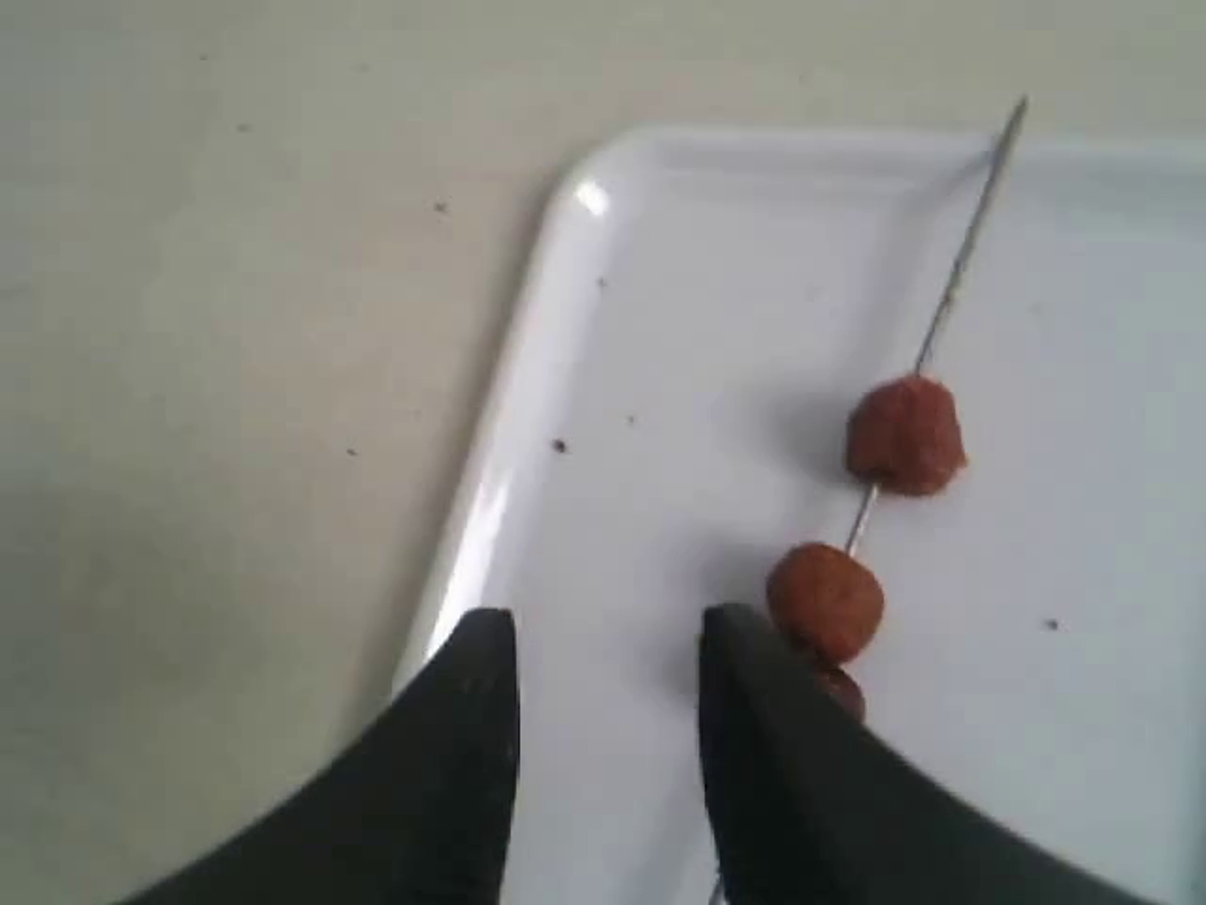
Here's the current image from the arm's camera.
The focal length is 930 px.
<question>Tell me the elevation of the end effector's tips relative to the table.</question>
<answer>about 10.7 cm</answer>
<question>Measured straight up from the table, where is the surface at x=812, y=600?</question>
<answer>about 2.0 cm</answer>
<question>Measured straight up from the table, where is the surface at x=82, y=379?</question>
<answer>about 0.0 cm</answer>
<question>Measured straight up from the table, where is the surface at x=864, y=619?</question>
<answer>about 1.6 cm</answer>
